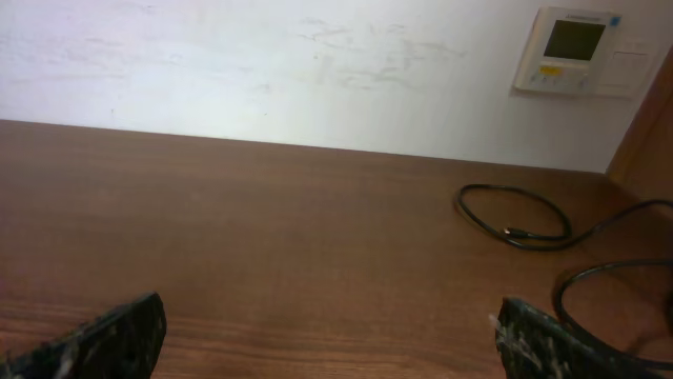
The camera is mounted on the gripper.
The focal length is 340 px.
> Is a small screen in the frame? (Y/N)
Y
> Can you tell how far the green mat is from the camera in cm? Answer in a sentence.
There isn't a green mat in this view.
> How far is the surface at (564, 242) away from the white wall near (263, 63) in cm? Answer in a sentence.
A string stretched from the surface at (564, 242) to the white wall near (263, 63) would measure 51.2 centimeters.
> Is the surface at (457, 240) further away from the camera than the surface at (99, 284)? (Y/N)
Y
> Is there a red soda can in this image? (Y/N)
N
